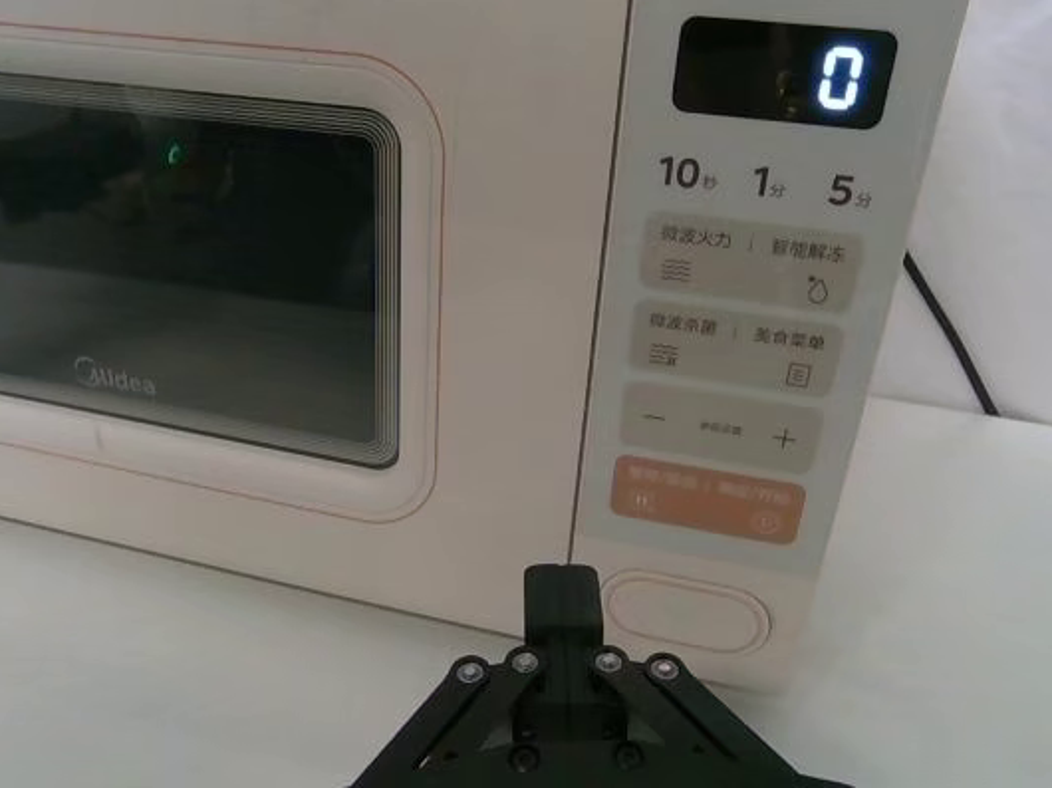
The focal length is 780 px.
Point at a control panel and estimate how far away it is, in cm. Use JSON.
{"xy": [751, 332], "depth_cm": 22.5}
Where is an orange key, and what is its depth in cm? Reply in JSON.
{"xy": [709, 499], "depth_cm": 24.8}
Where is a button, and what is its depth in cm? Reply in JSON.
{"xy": [685, 616], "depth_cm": 26.6}
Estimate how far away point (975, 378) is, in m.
0.511
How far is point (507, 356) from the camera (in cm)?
24.7
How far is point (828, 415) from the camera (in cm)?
22.9
